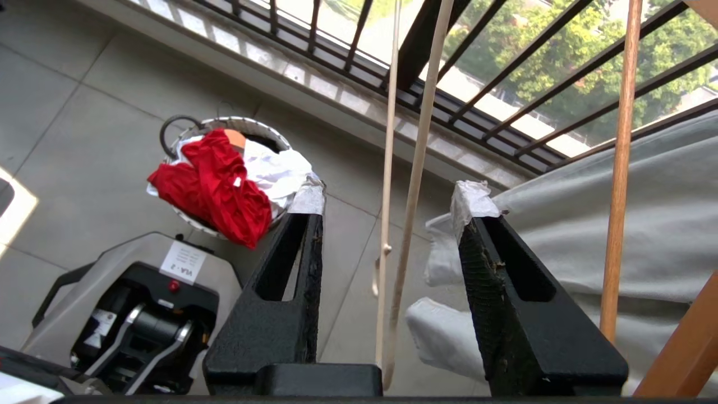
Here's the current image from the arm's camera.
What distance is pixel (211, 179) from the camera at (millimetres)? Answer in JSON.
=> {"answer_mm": 986}
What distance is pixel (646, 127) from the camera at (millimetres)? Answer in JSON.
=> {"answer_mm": 960}
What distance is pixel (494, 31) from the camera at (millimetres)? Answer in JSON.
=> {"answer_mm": 865}
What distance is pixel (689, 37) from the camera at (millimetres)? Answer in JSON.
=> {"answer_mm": 696}
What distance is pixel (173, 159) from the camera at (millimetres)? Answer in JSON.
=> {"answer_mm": 1039}
